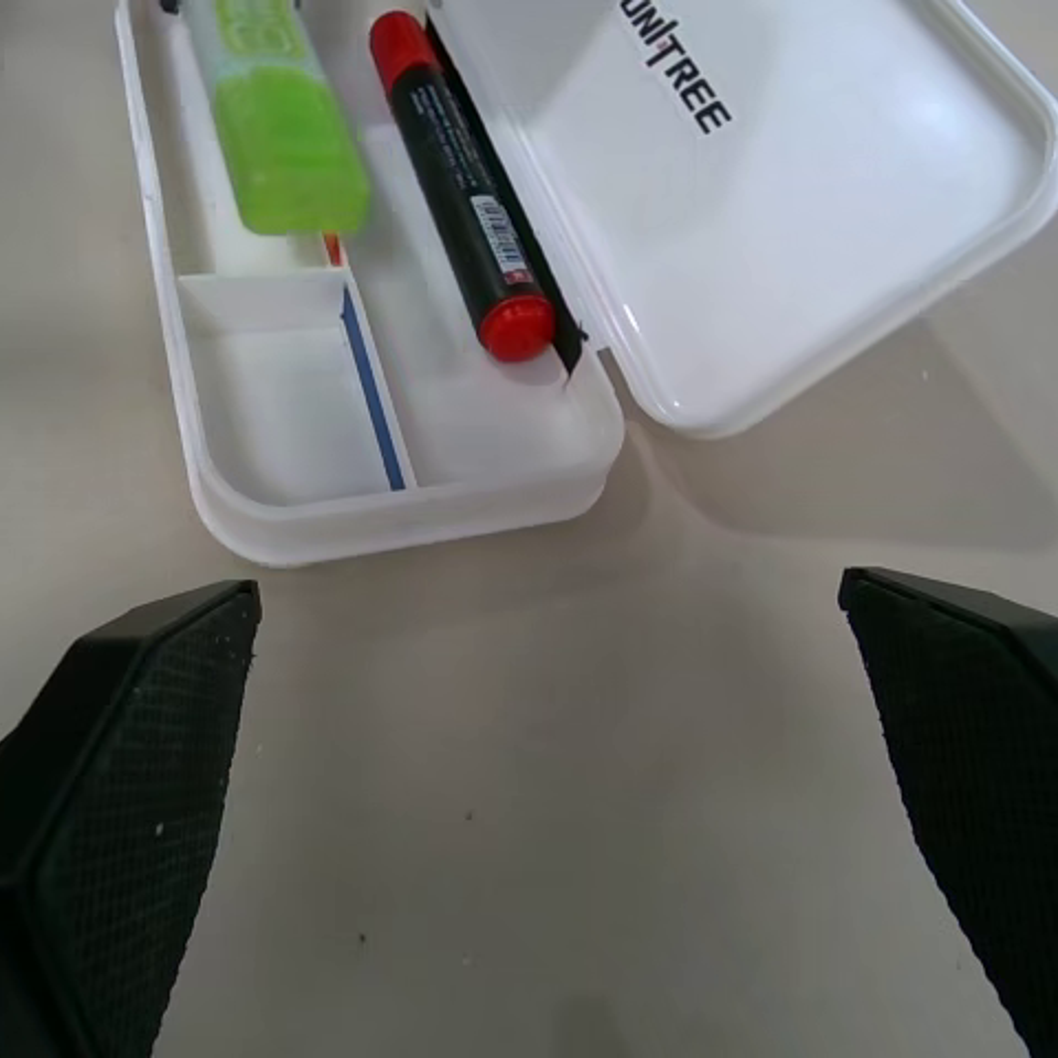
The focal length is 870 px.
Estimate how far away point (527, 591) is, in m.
0.177
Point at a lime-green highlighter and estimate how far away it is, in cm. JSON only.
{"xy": [300, 181], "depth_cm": 19.1}
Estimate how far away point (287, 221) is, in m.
0.196
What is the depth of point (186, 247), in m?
0.200
